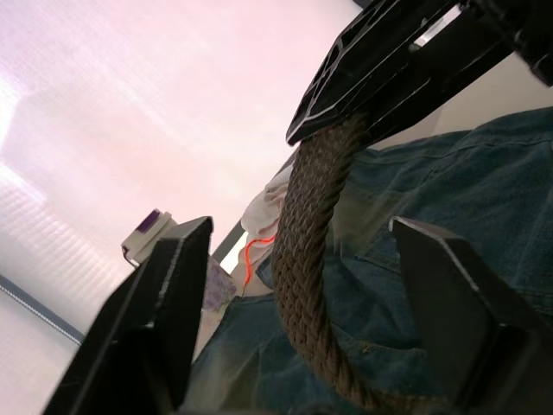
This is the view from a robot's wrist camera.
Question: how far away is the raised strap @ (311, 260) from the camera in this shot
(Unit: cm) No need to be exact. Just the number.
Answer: 12

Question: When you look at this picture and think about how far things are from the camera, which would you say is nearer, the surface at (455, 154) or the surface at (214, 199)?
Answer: surface at (455, 154)

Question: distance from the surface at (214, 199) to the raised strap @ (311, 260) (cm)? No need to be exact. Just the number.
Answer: 77

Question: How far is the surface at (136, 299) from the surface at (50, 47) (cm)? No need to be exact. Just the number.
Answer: 95

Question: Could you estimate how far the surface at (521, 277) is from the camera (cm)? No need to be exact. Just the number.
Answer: 19

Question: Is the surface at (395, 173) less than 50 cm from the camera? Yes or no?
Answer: yes

